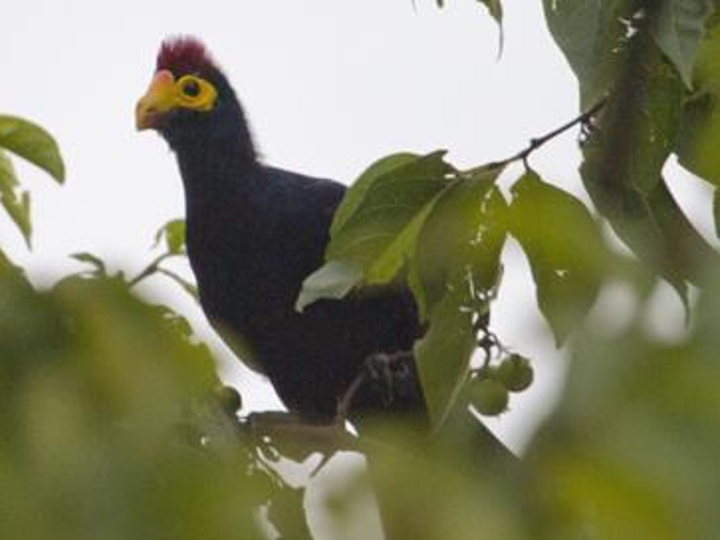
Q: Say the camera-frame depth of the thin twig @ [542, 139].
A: 2.14 meters
